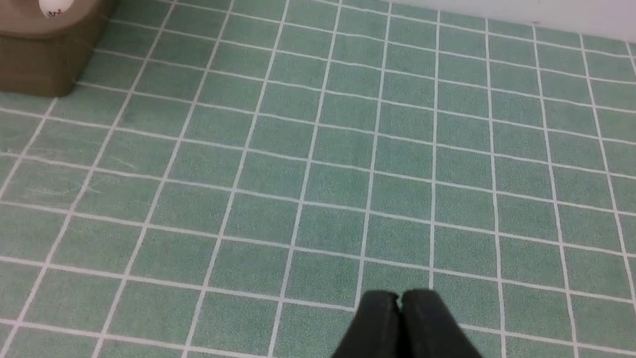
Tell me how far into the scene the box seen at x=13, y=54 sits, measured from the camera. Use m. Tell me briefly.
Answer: The box seen at x=13, y=54 sits 0.456 m from the camera.
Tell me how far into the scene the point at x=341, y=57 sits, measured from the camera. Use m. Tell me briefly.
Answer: The point at x=341, y=57 sits 0.574 m from the camera.
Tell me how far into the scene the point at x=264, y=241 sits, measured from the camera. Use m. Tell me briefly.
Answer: The point at x=264, y=241 sits 0.442 m from the camera.
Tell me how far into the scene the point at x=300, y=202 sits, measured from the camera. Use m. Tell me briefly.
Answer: The point at x=300, y=202 sits 0.465 m from the camera.
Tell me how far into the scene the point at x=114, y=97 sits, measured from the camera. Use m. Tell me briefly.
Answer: The point at x=114, y=97 sits 0.514 m from the camera.
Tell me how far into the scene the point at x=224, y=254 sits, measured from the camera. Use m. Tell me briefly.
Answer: The point at x=224, y=254 sits 0.433 m from the camera.
